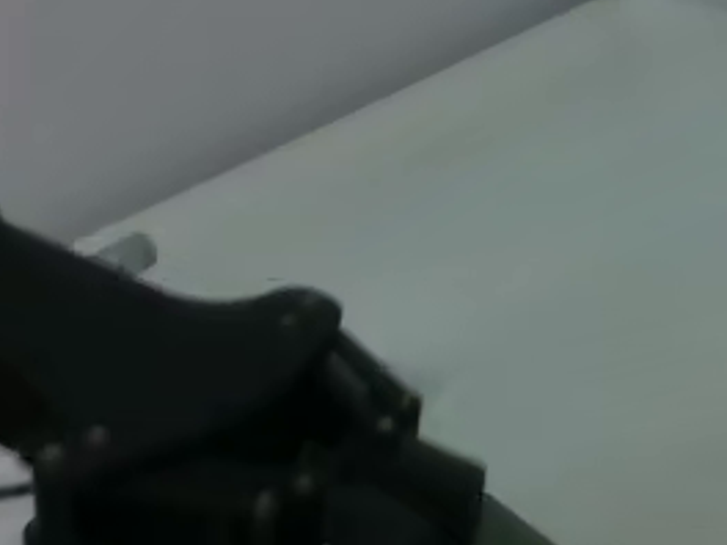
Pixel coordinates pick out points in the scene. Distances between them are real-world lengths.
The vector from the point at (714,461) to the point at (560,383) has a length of 0.082 meters.
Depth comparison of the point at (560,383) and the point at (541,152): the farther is the point at (541,152).
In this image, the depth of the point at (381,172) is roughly 0.779 meters.
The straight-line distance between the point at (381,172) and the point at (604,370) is 0.261 meters.
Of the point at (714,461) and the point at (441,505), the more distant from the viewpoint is the point at (714,461).
